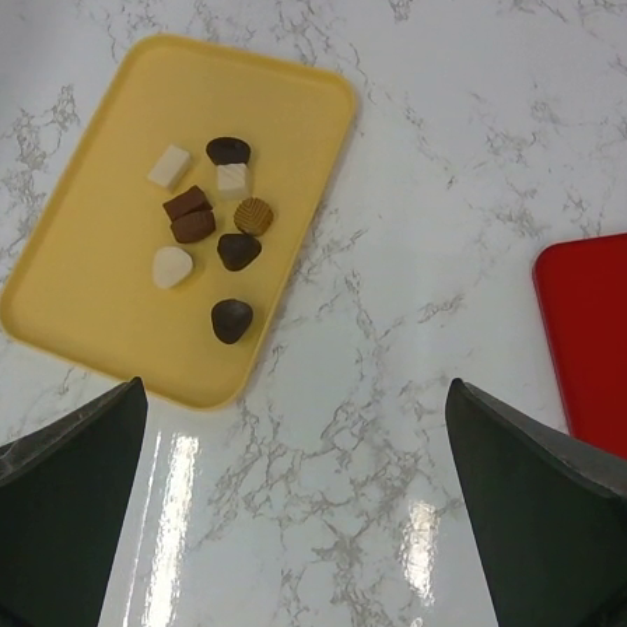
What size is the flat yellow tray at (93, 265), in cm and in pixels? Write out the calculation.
Actual span ~ 30.9 cm
Edge pixels: (109, 375), (243, 51)
Span in the image = sqrt((243 - 109)**2 + (375 - 51)**2) = 351 px
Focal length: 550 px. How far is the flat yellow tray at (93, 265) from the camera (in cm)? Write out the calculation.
Depth = focal length * actual span / span in the image = 550 * 30.9 / 351 = 48.4 cm
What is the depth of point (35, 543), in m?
0.09
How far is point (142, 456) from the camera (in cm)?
40.7
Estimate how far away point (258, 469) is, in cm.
39.6
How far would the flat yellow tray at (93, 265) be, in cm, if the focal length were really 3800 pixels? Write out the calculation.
Depth = focal length * actual span / span in the image = 3800 * 30.9 / 351 = 334.5 cm
